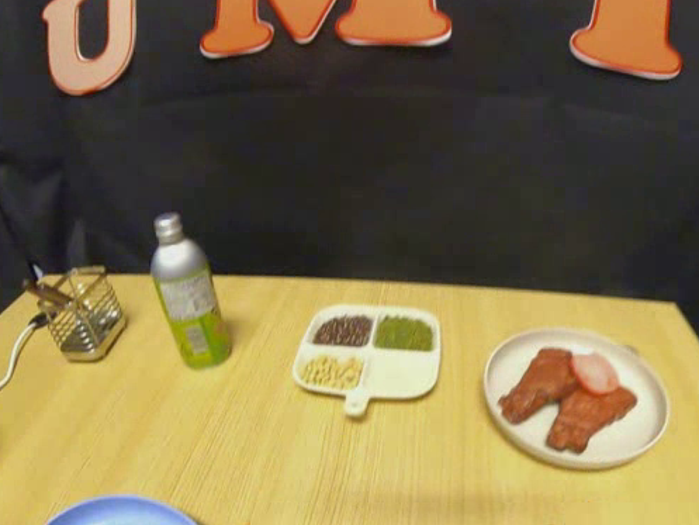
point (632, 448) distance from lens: 0.340 m.
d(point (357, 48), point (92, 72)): 0.520 m.
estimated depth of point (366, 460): 0.381 m.
